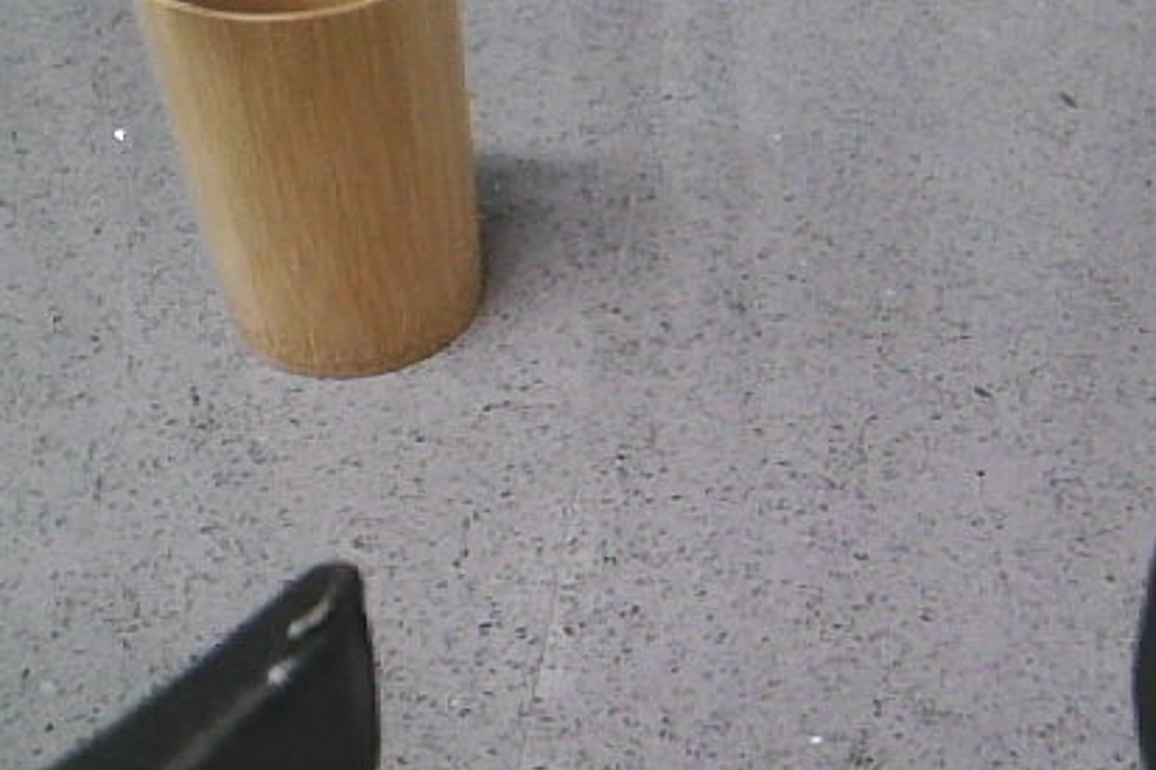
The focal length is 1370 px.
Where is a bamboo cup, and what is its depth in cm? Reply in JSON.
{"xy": [317, 99], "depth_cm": 35.1}
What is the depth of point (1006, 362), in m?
0.444
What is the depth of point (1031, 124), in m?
0.545
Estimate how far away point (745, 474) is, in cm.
40.3
